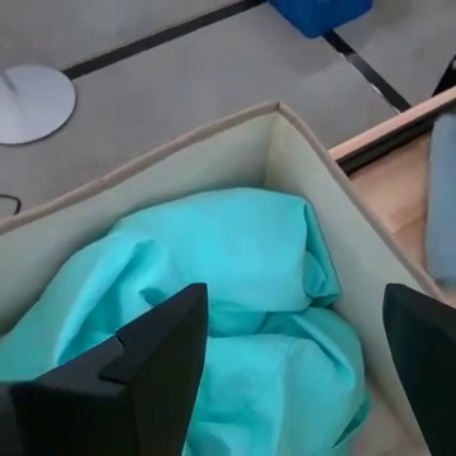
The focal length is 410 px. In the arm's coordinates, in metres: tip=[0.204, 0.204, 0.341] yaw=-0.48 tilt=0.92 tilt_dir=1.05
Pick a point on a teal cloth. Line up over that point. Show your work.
Teal cloth: pixel (221, 291)
Spot straight below the gripper: (262, 422)
Error right in the image ≈ -0.033 m
Error up in the image ≈ 0.084 m
Image right, in the arm's axes = (cos(yaw), sin(yaw)) = (cos(-0.48), sin(-0.48)) = (0.887, -0.462)
Image up, in the arm's axes = (-sin(yaw), cos(yaw)) = (0.462, 0.887)
Move = error right * image right + error up * image up = -0.033 * (0.887, -0.462) + 0.084 * (0.462, 0.887) = (0.010, 0.090) m
Goal = tip + move = (0.204, 0.204) + (0.010, 0.090) = (0.214, 0.294) m
Length of the move = sqrt(0.010^2 + 0.090^2) = 0.091 m
Lined up before the move (within 0.02 m)? 0.091 >= 0.02, so no
